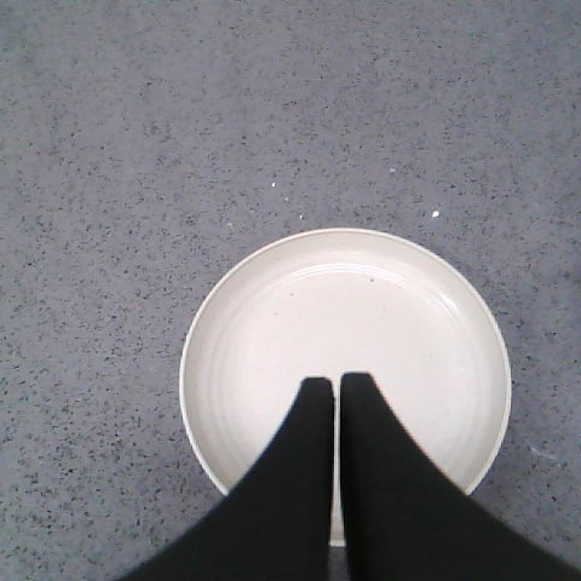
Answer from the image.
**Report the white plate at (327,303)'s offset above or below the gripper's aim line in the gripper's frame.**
The up/down offset of the white plate at (327,303) from the tool axis, in the end effector's frame, is 10 centimeters down.

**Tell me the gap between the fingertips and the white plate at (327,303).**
The fingertips are 28 centimeters from the white plate at (327,303).

